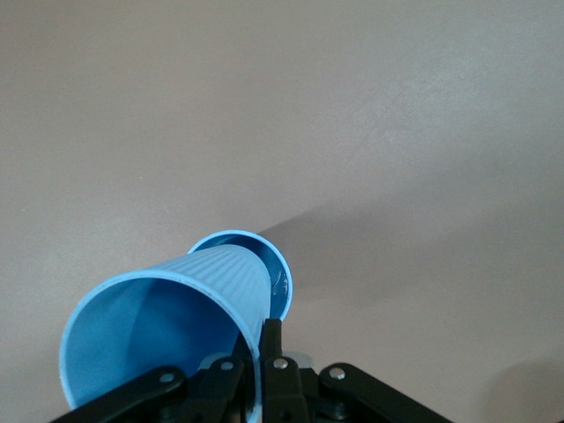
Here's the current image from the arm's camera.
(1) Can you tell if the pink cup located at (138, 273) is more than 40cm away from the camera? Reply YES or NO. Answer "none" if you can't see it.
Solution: none
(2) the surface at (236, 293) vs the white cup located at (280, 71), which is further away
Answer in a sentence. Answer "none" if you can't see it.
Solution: none
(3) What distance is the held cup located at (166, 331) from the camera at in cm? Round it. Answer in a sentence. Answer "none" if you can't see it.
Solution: It's about 19cm away.
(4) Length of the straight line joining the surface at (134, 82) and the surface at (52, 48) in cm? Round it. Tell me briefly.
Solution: Roughly 10cm in a straight line.
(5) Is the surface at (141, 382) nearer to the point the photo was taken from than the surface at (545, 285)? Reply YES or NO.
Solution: YES
